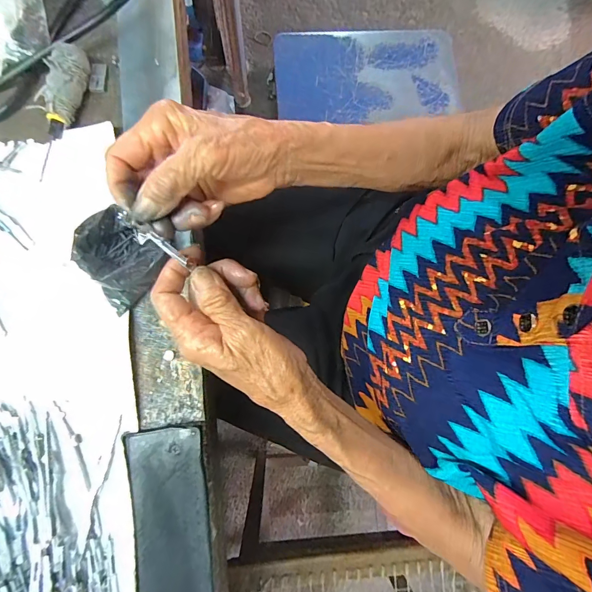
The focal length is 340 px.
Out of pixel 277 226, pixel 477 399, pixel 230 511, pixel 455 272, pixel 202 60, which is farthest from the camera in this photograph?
pixel 202 60

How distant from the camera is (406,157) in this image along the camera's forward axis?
0.276 m

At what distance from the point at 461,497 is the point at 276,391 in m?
0.174

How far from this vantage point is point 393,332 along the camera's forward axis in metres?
0.282

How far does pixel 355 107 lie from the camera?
0.921 metres

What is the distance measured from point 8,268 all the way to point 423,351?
1.130 ft

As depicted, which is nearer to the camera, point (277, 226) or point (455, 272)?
point (455, 272)

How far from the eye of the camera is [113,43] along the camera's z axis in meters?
0.329

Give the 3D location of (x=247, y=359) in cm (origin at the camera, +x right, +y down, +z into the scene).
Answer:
(-2.8, 3.7, 20.2)

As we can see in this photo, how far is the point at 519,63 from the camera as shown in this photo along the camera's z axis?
1.110 meters

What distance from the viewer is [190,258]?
8.55 inches

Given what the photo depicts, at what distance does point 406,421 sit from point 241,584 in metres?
0.328

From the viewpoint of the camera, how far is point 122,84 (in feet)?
1.032

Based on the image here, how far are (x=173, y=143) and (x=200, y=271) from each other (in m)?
0.079

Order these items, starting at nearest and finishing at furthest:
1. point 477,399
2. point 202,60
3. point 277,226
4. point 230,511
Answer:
point 477,399 < point 277,226 < point 230,511 < point 202,60

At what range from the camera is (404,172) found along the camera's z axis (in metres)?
0.287

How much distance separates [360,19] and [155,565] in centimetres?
149.4

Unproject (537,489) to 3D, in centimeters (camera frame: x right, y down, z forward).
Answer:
(13.9, 11.1, 20.0)

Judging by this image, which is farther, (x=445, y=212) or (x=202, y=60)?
(x=202, y=60)

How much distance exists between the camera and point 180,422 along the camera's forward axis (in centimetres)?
27.7

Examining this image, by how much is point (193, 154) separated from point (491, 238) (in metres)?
0.195

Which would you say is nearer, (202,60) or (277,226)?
(277,226)

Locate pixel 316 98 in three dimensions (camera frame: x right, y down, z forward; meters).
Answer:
(0.058, -0.545, 0.935)
